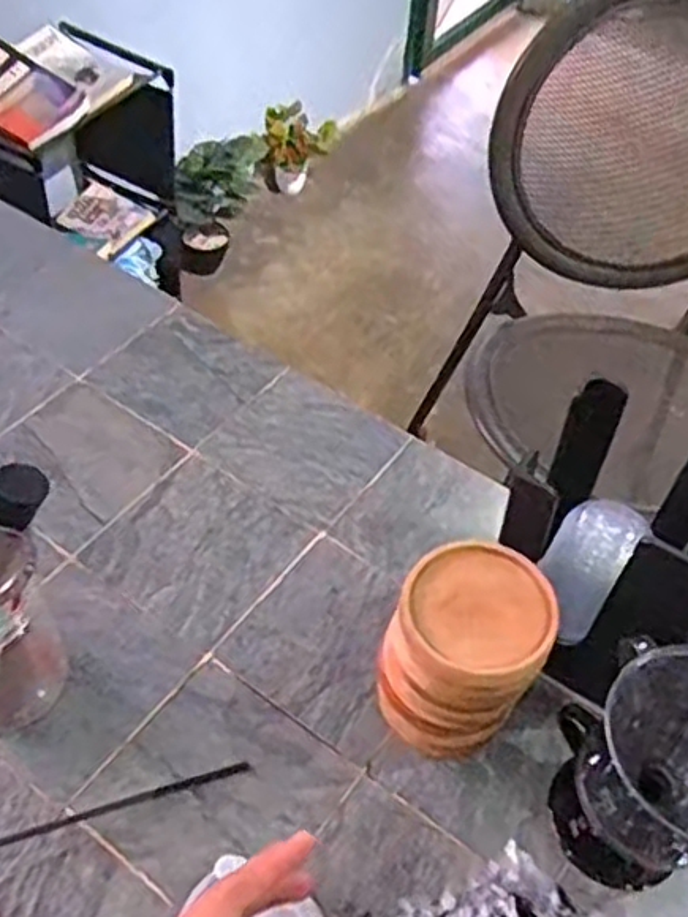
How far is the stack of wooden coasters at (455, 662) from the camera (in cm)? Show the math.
Endpoints: (461, 540), (461, 756)
Real size: about 14.9 cm
Size in the image = 756 - 540 = 216 px
Focal length: about 900 px
Depth = focal length * real size / size in the image = 900 * 14.9 / 216 = 62.1 cm
